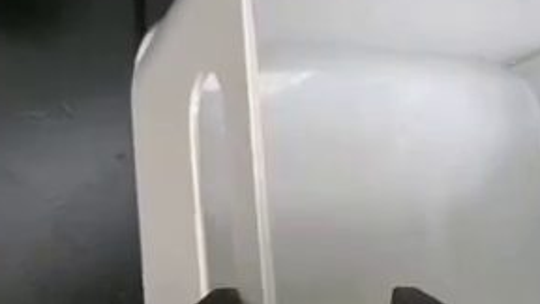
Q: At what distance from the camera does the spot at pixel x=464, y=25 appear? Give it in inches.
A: The depth is 9.4 inches.
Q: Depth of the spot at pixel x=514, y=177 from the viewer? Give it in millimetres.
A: Estimated at 274 millimetres.
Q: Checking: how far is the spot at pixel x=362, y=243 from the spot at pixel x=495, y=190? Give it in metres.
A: Best guess: 0.072 metres.
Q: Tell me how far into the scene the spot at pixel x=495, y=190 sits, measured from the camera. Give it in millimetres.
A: The camera is 269 millimetres from the spot at pixel x=495, y=190.
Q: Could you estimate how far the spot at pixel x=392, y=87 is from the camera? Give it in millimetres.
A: Roughly 252 millimetres from the viewpoint.
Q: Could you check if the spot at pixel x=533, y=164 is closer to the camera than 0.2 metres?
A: no
